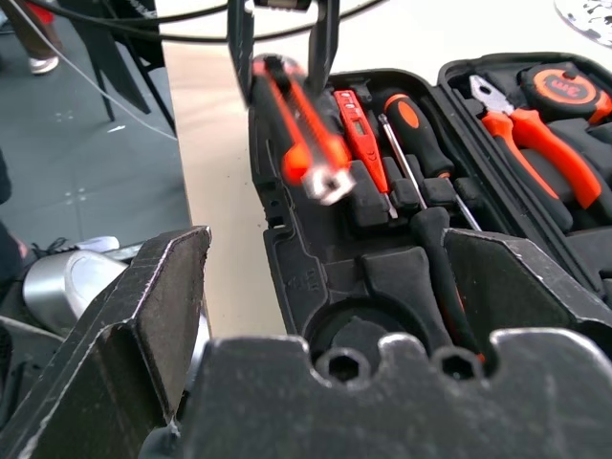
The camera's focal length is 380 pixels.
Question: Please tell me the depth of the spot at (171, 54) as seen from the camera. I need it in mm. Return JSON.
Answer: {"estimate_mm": 374}

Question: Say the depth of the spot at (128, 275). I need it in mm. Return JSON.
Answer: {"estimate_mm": 68}

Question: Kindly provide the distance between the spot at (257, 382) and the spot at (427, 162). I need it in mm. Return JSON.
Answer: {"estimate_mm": 227}

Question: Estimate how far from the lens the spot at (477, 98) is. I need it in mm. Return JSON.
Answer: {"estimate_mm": 289}

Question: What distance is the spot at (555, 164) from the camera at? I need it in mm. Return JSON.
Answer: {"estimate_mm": 251}

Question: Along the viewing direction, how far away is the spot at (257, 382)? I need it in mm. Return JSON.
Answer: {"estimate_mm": 48}

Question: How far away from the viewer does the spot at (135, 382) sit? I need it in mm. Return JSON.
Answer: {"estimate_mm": 63}

